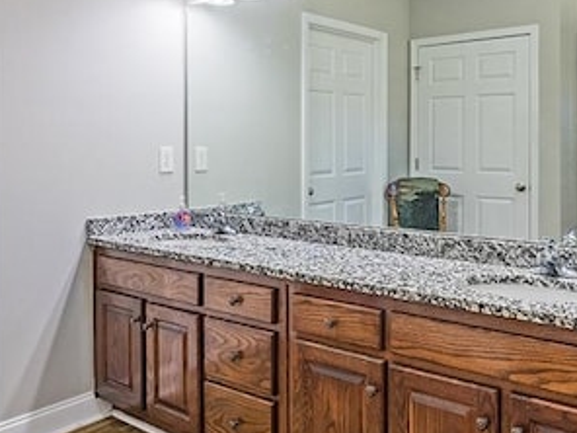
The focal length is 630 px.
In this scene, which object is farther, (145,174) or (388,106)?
(145,174)

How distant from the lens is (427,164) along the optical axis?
2.38m

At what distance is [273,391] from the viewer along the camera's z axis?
220 cm

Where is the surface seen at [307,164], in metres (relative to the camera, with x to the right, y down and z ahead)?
(0.08, -0.23, 2.73)

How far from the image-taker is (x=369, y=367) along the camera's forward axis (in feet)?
6.31

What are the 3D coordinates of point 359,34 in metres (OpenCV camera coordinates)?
(0.29, -0.75, 2.51)

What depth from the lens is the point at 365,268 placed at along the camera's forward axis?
2.10 meters

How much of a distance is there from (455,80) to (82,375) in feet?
6.63

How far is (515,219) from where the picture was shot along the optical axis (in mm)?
2165

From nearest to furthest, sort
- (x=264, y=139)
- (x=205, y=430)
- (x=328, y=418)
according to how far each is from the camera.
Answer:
(x=328, y=418) < (x=205, y=430) < (x=264, y=139)

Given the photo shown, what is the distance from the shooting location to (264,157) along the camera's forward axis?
2.93 metres

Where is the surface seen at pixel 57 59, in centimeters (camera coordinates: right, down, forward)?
(-97, -66, 261)

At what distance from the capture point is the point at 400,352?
1848 mm

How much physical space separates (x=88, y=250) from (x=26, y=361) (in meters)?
0.51

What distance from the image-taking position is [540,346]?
156 centimetres

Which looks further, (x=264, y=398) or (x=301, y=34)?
(x=301, y=34)

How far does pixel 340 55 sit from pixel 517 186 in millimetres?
920

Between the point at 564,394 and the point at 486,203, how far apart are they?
84cm

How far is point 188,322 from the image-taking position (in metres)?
2.46

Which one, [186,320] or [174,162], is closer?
[186,320]

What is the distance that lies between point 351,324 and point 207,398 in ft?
2.52

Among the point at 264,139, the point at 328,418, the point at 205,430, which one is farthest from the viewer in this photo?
the point at 264,139

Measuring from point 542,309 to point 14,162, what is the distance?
201 cm
